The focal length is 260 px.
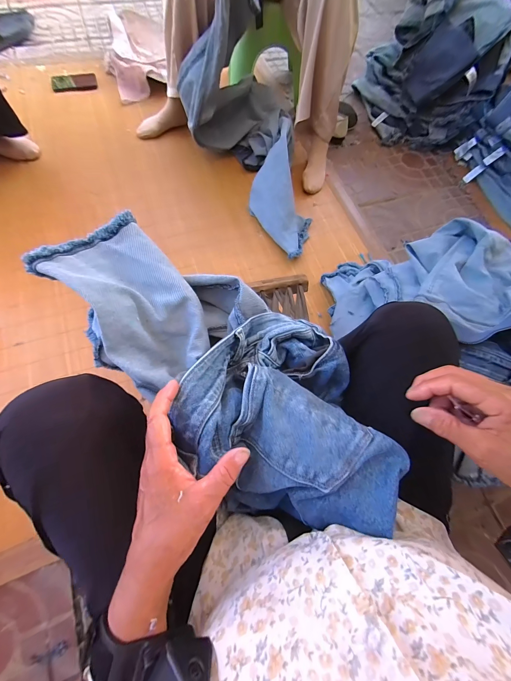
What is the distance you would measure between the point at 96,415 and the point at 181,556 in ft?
0.432

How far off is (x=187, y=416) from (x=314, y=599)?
0.173 m

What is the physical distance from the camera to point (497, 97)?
88.9 centimetres

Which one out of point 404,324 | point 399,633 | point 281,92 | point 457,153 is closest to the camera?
point 399,633

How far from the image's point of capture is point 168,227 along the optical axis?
86.7 centimetres

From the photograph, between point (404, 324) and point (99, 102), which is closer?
point (404, 324)

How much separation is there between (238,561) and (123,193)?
1.075m

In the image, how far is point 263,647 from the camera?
17.5cm

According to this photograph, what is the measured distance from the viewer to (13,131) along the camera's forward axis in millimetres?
901

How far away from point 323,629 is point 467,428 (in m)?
0.187

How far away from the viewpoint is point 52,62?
47.21 inches

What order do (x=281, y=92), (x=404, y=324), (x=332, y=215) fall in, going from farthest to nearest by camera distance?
1. (x=281, y=92)
2. (x=332, y=215)
3. (x=404, y=324)

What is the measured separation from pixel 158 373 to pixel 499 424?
362 mm

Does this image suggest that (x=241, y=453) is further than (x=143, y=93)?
No

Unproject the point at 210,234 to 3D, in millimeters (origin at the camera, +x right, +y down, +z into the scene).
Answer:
(-149, -352, 867)

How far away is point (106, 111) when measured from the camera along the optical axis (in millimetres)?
1076

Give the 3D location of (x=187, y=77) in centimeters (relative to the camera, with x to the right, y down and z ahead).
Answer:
(-20.9, -80.6, 80.2)

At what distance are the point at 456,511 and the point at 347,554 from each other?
0.648 m

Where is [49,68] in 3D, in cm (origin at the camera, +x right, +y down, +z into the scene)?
(-92.9, -122.8, 118.3)

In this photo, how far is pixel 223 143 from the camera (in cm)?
96.5

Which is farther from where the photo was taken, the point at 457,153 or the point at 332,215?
the point at 457,153

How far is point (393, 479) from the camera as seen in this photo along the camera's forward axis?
24.7 cm

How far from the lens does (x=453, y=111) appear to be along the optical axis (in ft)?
3.099
